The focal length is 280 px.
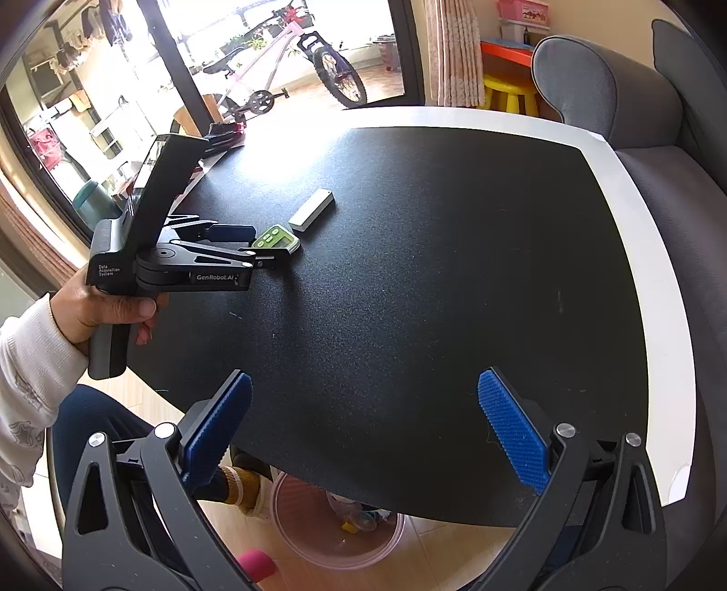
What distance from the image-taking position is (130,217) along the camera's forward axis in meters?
0.124

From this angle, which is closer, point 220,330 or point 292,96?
point 220,330

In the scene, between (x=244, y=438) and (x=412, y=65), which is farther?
(x=412, y=65)

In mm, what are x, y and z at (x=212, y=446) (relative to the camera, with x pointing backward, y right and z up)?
(-72, -49, -49)

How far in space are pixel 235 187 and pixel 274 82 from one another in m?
1.404

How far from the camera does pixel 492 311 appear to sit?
0.624 feet

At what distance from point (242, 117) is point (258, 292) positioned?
5.160ft

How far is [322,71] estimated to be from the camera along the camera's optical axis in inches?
45.99

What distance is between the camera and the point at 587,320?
16.6 cm

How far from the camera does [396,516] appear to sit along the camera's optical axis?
1.386ft

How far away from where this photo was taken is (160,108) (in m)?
1.821

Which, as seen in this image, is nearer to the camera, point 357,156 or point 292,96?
point 357,156

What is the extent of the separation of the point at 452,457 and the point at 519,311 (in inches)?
4.48

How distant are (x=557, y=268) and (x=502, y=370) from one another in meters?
0.106

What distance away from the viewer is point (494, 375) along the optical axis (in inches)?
3.93

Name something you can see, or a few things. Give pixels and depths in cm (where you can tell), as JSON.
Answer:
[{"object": "timer", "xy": [277, 239], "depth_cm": 26.8}, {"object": "clear pink bin", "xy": [336, 528]}]

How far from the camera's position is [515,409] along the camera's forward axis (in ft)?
0.260

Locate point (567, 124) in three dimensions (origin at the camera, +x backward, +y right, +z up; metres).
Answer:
(-0.377, 0.422, 0.353)
